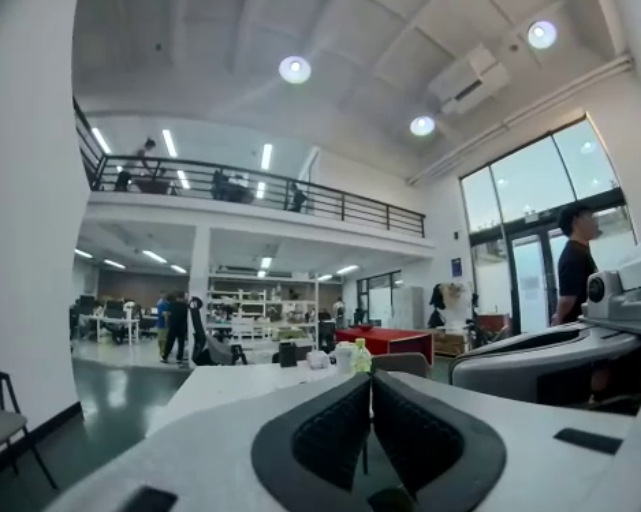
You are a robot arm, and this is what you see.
<question>If I'm looking through this camera, how far away is the spot at (276, 116)?</question>
<answer>~4.2 m</answer>
<question>What's the depth to the spot at (299, 370)?</question>
<answer>~0.9 m</answer>
<question>Is the spot at (439, 305) more remote from the camera than the spot at (223, 220)?</question>
<answer>yep</answer>
<question>Is the distance from the camera to the spot at (547, 262) smaller than the distance from the camera to the spot at (264, 142)?</question>
<answer>yep</answer>
<question>Based on this photo, what's the distance between the spot at (547, 262) and the spot at (299, 370)?</question>
<answer>~4.7 m</answer>
<question>What's the distance from my viewpoint to the spot at (361, 126)?</question>
<answer>~4.3 m</answer>
